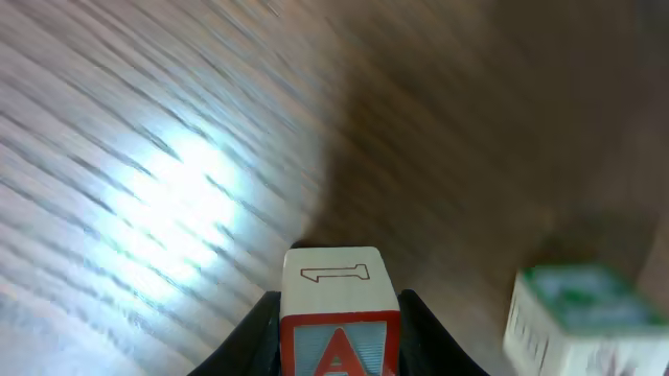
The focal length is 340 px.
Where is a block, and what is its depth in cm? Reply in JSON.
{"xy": [340, 306], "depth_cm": 7.8}
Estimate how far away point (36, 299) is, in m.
0.119
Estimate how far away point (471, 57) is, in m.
0.090
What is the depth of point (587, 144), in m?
0.099
